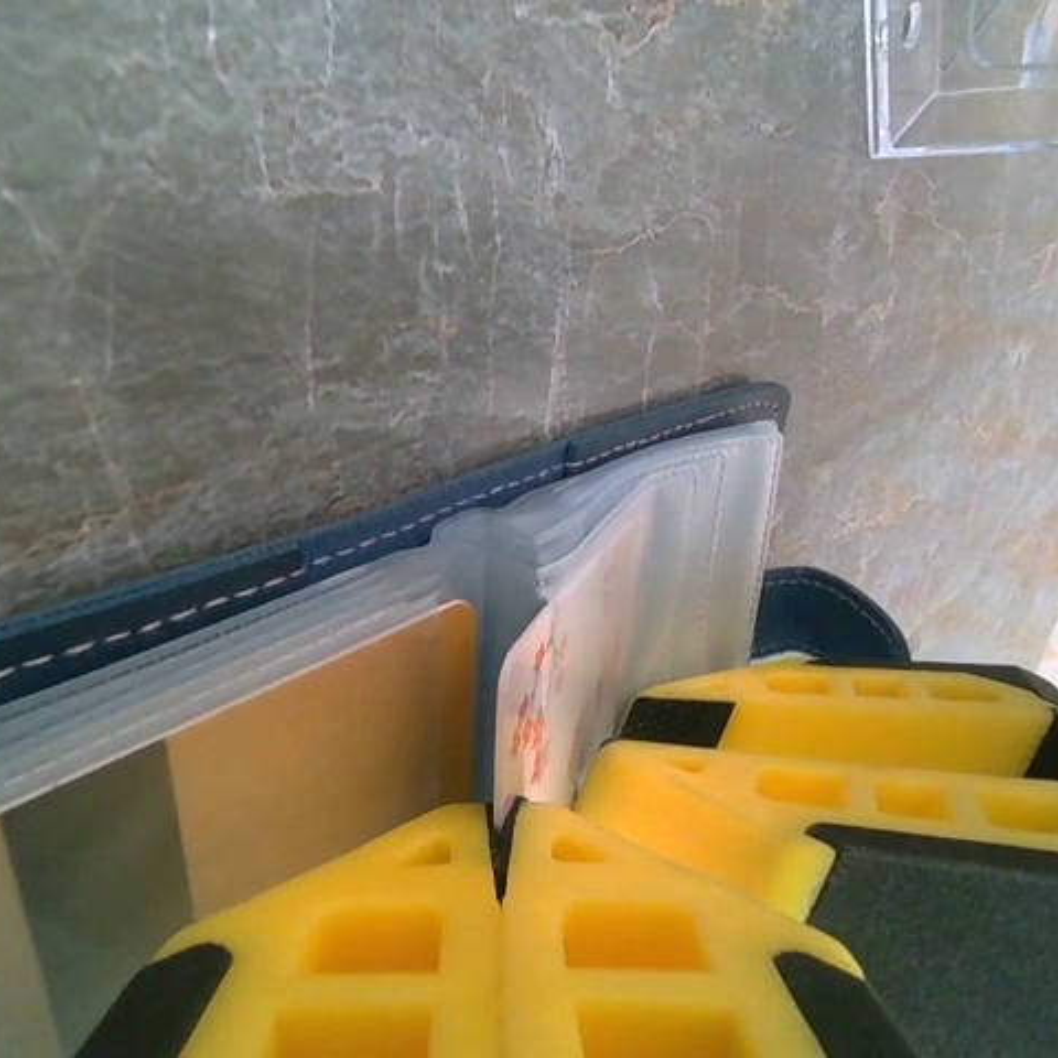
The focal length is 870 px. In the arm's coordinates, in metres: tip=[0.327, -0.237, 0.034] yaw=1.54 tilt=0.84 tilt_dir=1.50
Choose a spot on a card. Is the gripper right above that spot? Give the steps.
Card: at (54, 893)
Spot straight below the gripper: (414, 793)
Error right in the image ≈ -0.039 m
Error up in the image ≈ 0.017 m, ignoring height (the point only appears below the landing spot because of the viewpoint)
Image right, in the arm's axes = (cos(yaw), sin(yaw)) = (cos(1.54), sin(1.54)) = (0.031, 1.000)
Image up, in the arm's axes = (-sin(yaw), cos(yaw)) = (-1.000, 0.031)
Move = error right · image right + error up · image up = -0.039 · (0.031, 1.000) + 0.017 · (-1.000, 0.031) = (-0.018, -0.038) m
Goal = tip + move = (0.327, -0.237) + (-0.018, -0.038) = (0.309, -0.275) m
Length of the move = √((-0.018)² + (-0.038)²) = 0.042 m
Lined up (within 0.02 m)? 0.042 ≥ 0.02, so no
